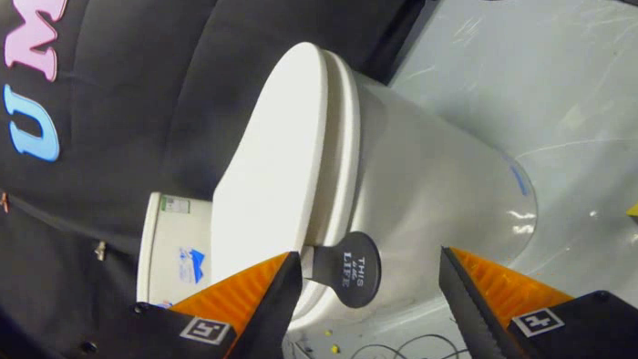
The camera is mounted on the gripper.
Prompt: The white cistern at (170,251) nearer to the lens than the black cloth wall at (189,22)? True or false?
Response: true

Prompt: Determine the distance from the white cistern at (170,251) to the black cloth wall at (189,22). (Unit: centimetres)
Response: 67.0 cm

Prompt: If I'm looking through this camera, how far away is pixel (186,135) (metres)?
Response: 0.961 m

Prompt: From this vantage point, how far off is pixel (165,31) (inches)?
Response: 25.7 in

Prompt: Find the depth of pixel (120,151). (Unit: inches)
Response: 36.1 in

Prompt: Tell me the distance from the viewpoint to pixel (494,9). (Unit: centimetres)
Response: 57.3 cm

